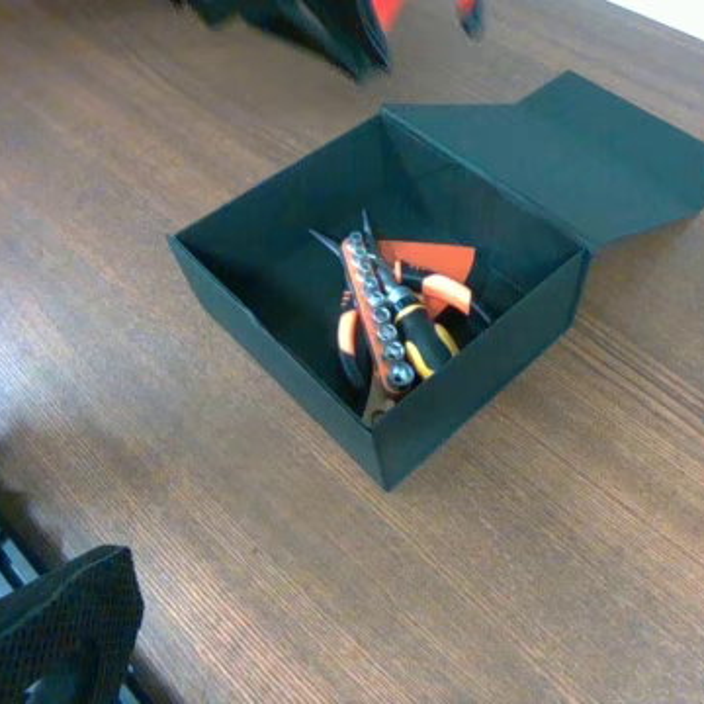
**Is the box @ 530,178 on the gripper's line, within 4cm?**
nope

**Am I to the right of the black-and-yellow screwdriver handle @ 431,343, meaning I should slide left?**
yep

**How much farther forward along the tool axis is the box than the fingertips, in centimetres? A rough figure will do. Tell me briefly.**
Looks like 39cm.

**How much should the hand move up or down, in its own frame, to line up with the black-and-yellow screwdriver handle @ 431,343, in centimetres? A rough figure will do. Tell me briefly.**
Move the gripper 9cm down.

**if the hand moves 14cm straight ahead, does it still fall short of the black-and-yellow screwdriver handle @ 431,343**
yep

